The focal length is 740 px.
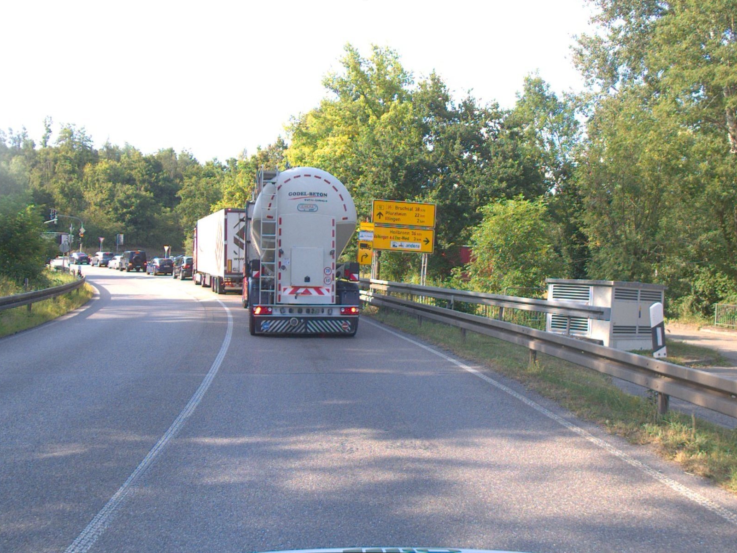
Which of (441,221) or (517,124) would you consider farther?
(517,124)

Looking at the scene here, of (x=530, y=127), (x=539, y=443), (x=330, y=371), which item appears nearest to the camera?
(x=539, y=443)

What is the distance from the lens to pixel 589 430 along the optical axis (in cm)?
751

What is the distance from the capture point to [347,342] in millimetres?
16092

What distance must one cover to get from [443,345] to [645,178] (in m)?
10.0

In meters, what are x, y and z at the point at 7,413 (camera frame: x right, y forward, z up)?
(-3.84, 7.87, -1.38)

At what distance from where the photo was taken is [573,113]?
49241 mm

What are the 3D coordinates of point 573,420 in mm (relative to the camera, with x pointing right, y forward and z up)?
(2188, 7953, -1468)

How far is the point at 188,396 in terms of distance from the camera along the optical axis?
9.11 meters

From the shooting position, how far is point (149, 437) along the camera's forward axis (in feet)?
22.4

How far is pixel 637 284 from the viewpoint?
66.8ft

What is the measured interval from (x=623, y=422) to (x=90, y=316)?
738 inches

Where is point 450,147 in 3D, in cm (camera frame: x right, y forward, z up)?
(436, 3948, 652)

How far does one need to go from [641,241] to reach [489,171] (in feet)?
54.7

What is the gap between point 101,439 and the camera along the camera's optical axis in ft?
22.2

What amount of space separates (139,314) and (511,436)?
18778 millimetres

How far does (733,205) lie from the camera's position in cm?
3039

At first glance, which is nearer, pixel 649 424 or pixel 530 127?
pixel 649 424

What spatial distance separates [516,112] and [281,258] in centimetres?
2962

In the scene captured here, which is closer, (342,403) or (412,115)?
(342,403)

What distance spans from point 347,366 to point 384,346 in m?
3.39

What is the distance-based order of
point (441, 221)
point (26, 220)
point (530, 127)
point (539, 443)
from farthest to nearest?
point (530, 127) → point (441, 221) → point (26, 220) → point (539, 443)

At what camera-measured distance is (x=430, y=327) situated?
19501 mm
